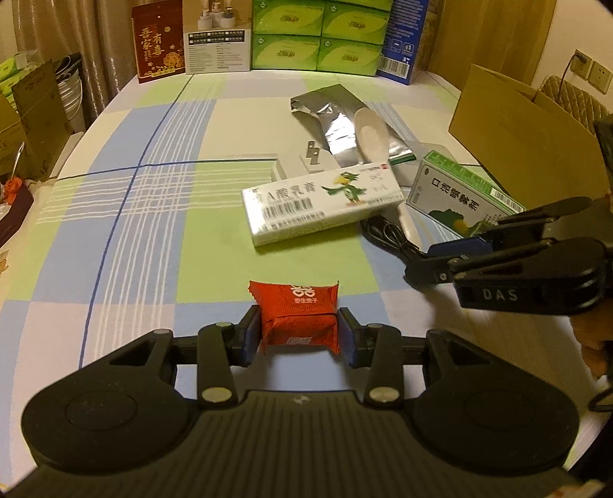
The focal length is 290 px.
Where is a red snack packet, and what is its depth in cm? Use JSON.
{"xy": [297, 313], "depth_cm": 14.2}
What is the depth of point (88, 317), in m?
0.166
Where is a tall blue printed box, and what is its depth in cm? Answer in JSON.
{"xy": [407, 16], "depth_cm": 41.7}
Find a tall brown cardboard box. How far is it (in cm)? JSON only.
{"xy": [518, 142], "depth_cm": 27.2}
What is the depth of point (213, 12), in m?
0.376
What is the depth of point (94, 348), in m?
0.153
